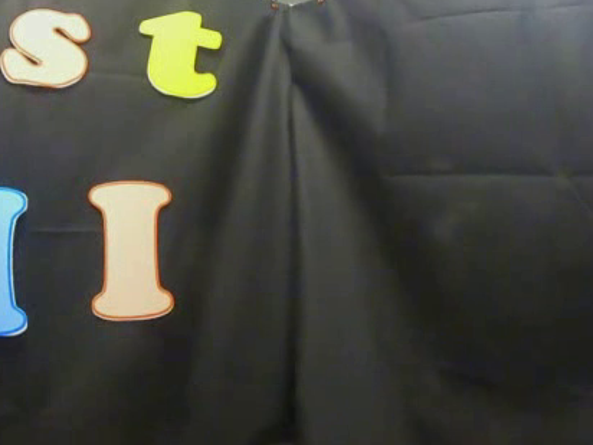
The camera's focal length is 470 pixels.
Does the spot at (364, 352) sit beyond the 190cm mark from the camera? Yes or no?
no

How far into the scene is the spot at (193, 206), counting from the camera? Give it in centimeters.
It's 83cm away.

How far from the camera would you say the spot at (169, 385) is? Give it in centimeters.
Approximately 73cm.

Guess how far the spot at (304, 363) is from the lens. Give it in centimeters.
About 76cm from the camera.

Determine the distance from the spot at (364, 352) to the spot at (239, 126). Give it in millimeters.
Best guess: 552mm.

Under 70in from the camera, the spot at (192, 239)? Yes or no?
yes

